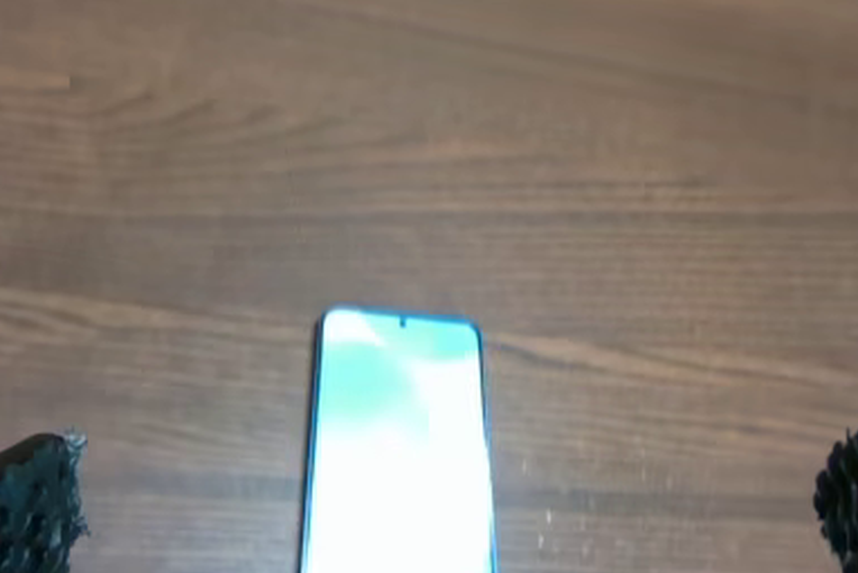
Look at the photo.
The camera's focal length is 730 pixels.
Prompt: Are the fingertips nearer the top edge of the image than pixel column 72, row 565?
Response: Yes.

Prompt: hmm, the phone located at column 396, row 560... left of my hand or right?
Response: The phone? left.

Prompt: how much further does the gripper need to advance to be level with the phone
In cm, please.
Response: 12.4 centimeters along the approach axis.

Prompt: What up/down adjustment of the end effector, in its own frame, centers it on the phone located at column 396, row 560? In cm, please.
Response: It's 17.2 centimeters down in the gripper's frame.

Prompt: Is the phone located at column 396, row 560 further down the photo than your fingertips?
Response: Yes.

